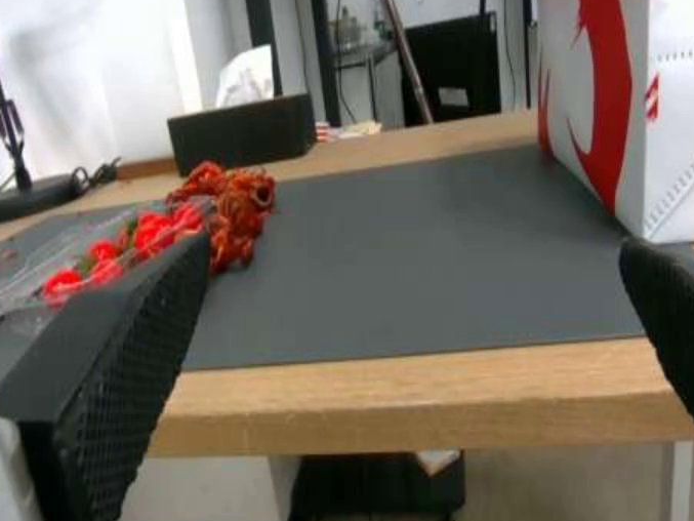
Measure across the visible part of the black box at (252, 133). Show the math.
Actual size ≈ 23.8 cm
Edge pixels: (173, 148), (313, 122)
Apparent size = √((313 - 173)² + (148 - 122)²) = 142 px
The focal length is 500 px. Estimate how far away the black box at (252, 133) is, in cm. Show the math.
Distance from the camera = focal length · actual size / apparent size = 500 · 23.8 / 142 = 83.8 cm
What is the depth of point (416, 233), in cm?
43.5
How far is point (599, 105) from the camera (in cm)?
37.5
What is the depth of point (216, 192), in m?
0.619
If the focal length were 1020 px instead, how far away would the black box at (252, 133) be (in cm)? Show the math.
Distance from the camera = focal length · actual size / apparent size = 1020 · 23.8 / 142 = 171.0 cm
